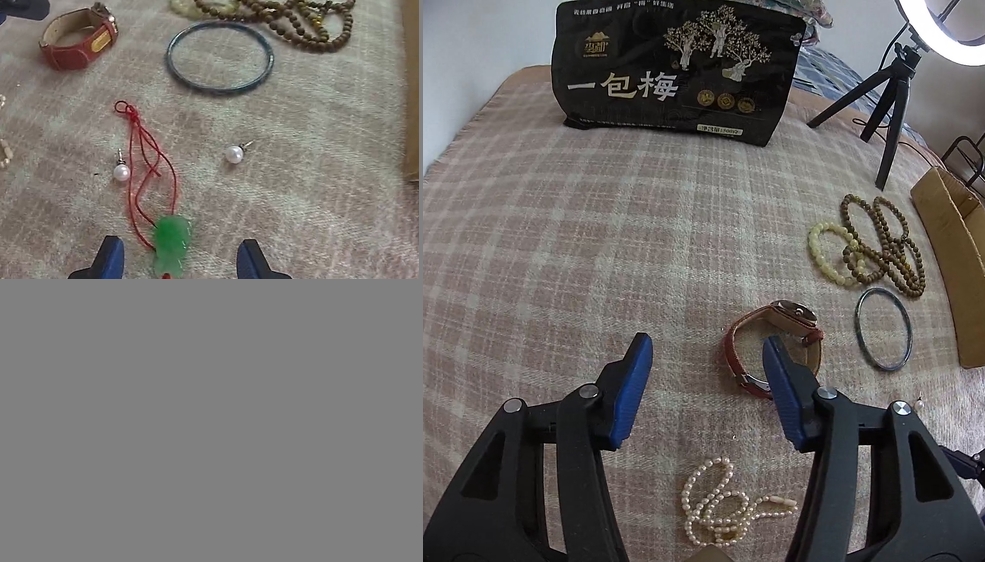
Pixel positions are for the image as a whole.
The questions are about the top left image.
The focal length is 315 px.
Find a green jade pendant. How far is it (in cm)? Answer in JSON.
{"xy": [171, 241], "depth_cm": 13.7}
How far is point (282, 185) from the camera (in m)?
0.147
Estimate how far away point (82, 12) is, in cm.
22.0
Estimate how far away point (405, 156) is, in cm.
14.6
